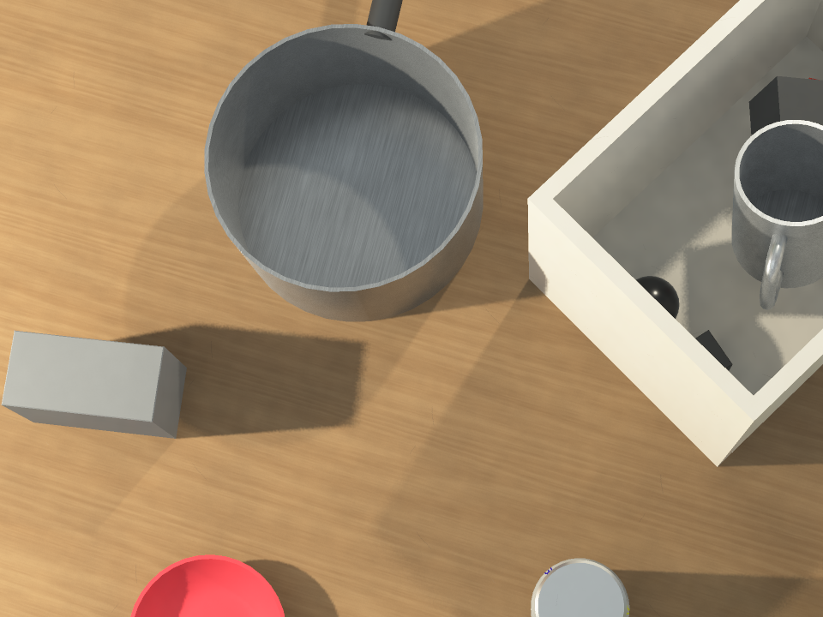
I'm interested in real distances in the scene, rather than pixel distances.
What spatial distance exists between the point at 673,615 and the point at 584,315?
0.228m

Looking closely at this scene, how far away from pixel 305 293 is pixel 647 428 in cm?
27.6

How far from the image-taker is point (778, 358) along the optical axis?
129.3 centimetres

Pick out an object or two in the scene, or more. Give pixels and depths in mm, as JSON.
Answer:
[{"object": "pot", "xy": [348, 169], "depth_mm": 1348}]

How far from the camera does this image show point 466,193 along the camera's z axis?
1337 millimetres

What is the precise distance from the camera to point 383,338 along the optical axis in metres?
1.321

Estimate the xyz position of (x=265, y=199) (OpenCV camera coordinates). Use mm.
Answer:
(-114, -85, 1347)

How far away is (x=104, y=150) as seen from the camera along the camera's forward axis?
137.0 cm

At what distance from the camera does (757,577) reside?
126.3 cm

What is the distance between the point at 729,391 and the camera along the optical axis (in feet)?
3.520

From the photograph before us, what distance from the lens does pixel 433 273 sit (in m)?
1.258

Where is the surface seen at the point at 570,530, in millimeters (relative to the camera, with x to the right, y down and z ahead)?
(118, 164, 1280)

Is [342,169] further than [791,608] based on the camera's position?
Yes

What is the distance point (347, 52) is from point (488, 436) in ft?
1.008

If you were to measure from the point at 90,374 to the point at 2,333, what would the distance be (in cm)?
13.4

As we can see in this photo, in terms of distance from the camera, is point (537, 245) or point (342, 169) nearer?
point (537, 245)

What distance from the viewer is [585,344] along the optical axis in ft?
4.294

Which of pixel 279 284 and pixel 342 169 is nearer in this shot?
pixel 279 284
